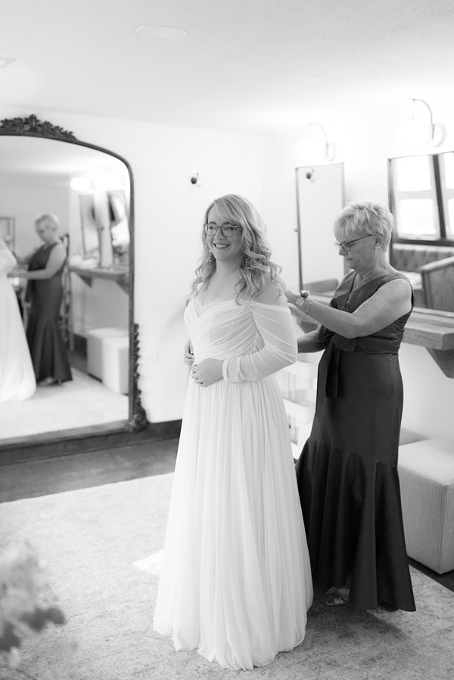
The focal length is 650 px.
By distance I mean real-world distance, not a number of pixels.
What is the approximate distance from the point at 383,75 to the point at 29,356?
2664 millimetres

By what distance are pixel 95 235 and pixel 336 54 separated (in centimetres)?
218

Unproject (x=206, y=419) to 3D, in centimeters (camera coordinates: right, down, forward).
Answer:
(-7, 27, 220)

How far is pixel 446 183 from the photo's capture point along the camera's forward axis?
10.8 feet

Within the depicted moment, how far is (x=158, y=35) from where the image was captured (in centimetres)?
240

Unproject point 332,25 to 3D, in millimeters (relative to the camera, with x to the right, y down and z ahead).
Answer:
(371, -1107, 2273)

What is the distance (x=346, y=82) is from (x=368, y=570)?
220 centimetres

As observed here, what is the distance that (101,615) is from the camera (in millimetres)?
2475

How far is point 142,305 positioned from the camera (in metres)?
4.56

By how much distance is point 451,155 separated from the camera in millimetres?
3242

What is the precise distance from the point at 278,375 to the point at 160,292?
1097 mm

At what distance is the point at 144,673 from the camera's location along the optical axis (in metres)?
2.12

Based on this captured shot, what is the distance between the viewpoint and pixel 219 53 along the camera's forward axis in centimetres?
265

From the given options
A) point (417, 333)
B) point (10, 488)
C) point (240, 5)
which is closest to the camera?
point (240, 5)

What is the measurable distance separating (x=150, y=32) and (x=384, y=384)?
1550 millimetres

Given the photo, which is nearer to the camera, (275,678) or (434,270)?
(275,678)

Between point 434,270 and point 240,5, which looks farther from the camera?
point 434,270

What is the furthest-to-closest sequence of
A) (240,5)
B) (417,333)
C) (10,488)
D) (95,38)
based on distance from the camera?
1. (10,488)
2. (417,333)
3. (95,38)
4. (240,5)

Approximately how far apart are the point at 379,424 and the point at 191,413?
701 millimetres

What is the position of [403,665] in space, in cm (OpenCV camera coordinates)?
(59, 110, 218)

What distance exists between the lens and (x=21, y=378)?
4.16 meters

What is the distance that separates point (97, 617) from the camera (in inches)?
96.8
